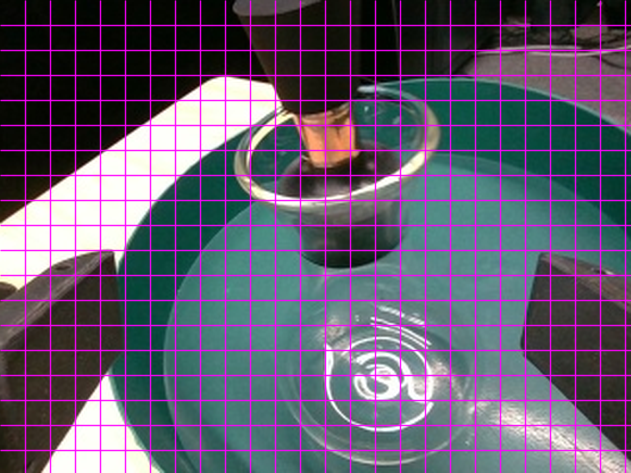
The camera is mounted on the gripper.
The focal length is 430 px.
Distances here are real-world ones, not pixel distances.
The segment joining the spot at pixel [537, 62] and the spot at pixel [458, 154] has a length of 163.5 cm.
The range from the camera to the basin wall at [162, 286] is 26.6 cm.
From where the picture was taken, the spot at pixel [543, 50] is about 169.2 cm away.
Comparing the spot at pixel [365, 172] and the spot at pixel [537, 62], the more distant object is the spot at pixel [537, 62].
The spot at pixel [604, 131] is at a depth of 22.9 cm.
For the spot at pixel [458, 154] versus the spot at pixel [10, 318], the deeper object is the spot at pixel [458, 154].
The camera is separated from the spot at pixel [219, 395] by 22.7 cm.
